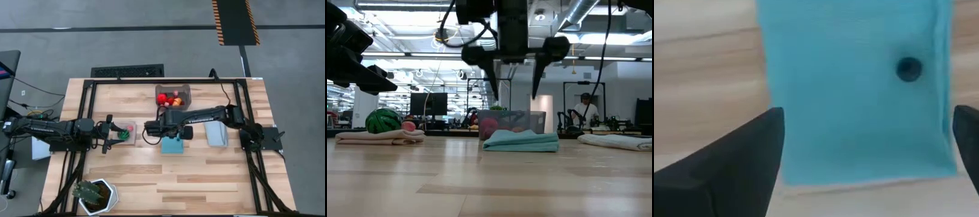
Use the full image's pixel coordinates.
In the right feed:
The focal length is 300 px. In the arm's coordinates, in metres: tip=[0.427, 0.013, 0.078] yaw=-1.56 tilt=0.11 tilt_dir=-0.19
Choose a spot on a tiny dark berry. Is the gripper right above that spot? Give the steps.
Tiny dark berry: pixel (908, 68)
Where the gripper would land: (855, 65)
Offset right in the picture ≈ 0.032 m
Offset up in the picture ≈ -0.002 m
Picture right, in the arm's axes = (cos(yaw), sin(yaw)) = (cos(-1.56), sin(-1.56)) = (0.011, -1.000)
Picture up, in the arm's axes = (-sin(yaw), cos(yaw)) = (1.000, 0.011)
Move = offset right × picture right + offset up × picture up = 0.032 × (0.011, -1.000) + (-0.002) × (1.000, 0.011) = (-0.002, -0.032) m
Target = tip + move = (0.427, 0.013) + (-0.002, -0.032) = (0.425, -0.019) m
Distance to move = √((-0.002)² + (-0.032)²) = 0.032 m
Lined up (within 0.02 m)? 0.032 ≥ 0.02, so no
